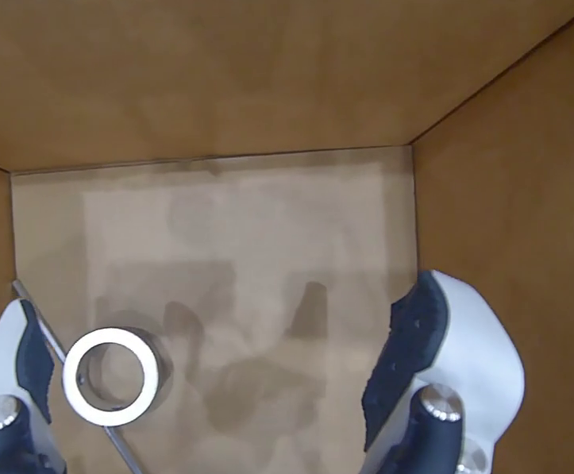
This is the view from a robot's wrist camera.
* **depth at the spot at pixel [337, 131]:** 0.181 metres
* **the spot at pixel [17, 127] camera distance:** 0.137 metres
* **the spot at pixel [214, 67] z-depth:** 0.115 metres
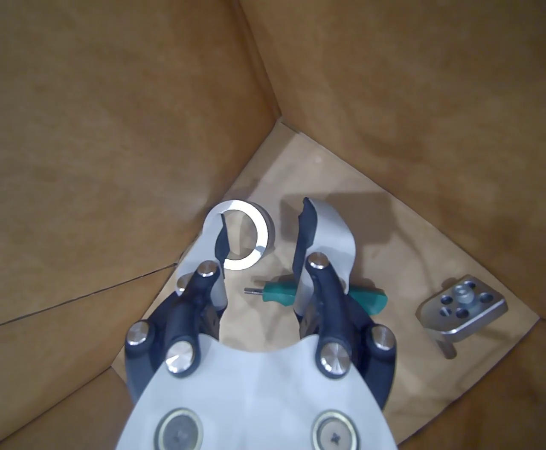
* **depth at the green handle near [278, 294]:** 0.142 metres
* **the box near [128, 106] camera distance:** 0.062 metres
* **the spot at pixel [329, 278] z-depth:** 0.079 metres
